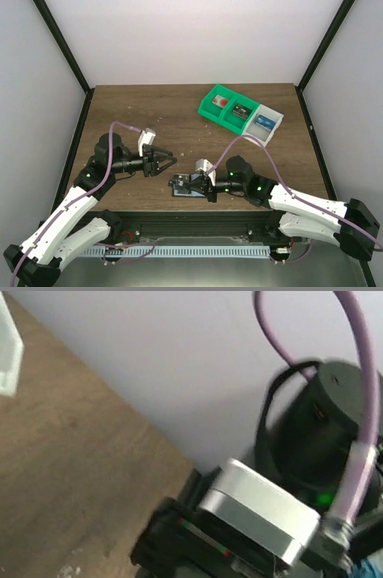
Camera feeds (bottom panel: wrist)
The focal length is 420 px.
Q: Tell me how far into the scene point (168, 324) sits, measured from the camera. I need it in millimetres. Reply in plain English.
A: Seen from the camera, point (168, 324) lies at a depth of 755 millimetres.
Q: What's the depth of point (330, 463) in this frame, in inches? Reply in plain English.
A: The camera is separated from point (330, 463) by 9.4 inches.
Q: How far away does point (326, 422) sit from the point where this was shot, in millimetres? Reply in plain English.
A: The distance from the camera to point (326, 422) is 228 millimetres.
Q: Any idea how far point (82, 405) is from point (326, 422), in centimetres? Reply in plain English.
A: Between point (82, 405) and point (326, 422), the distance is 50.5 centimetres.
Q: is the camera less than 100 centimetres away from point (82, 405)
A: Yes
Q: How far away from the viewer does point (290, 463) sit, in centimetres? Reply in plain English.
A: From where the picture was taken, point (290, 463) is about 25.1 centimetres away.
